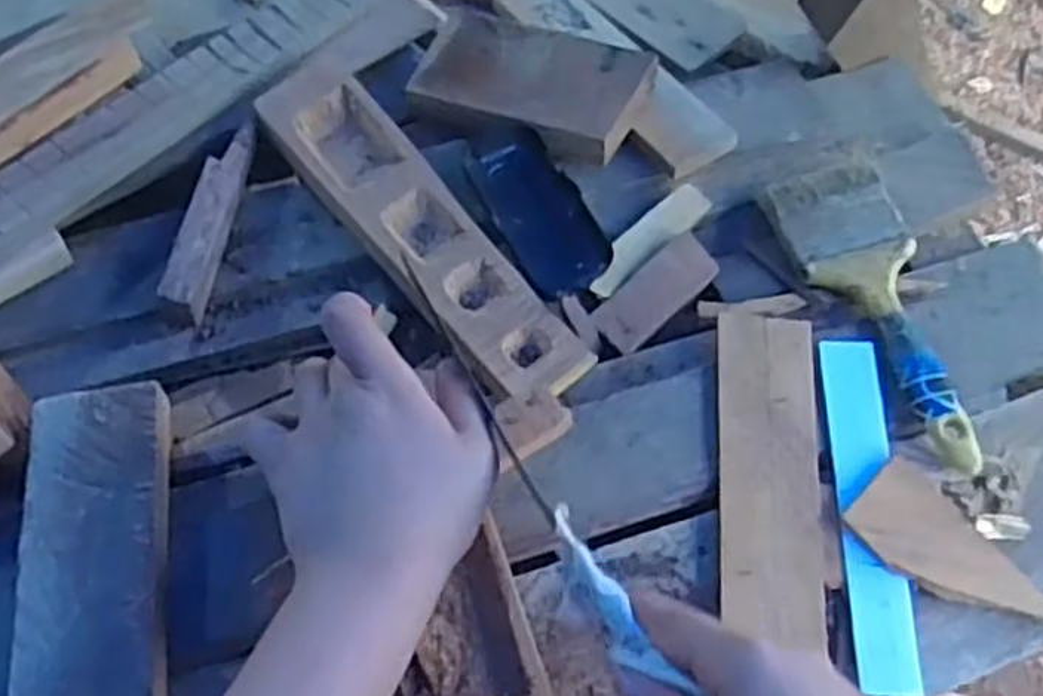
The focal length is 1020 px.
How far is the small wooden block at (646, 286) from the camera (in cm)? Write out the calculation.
Edge pixels: (607, 339), (705, 249)
Actual size parallel to the image plane ~ 7.8 cm
Size in pixels = sqrt((705 - 607)**2 + (339 - 249)**2) = 133 px
Depth = focal length * actual size / size in pixels = 1020 * 7.8 / 133 = 59.8 cm
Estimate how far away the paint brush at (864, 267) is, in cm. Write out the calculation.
Edge pixels: (810, 172), (975, 476)
Actual size parallel to the image plane ~ 19.5 cm
Size in pixels = sqrt((975 - 810)**2 + (476 - 172)**2) = 346 px
Depth = focal length * actual size / size in pixels = 1020 * 19.5 / 346 = 57.5 cm
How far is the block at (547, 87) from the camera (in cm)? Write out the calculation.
Edge pixels: (420, 60), (637, 113)
Actual size parallel to the image plane ~ 14.0 cm
Size in pixels = sqrt((637 - 420)**2 + (113 - 60)**2) = 223 px
Depth = focal length * actual size / size in pixels = 1020 * 14.0 / 223 = 64.0 cm
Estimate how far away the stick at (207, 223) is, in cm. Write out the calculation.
Edge pixels: (249, 120), (180, 322)
Actual size parallel to the image plane ~ 12.4 cm
Size in pixels = sqrt((249 - 180)**2 + (322 - 120)**2) = 213 px
Depth = focal length * actual size / size in pixels = 1020 * 12.4 / 213 = 59.4 cm
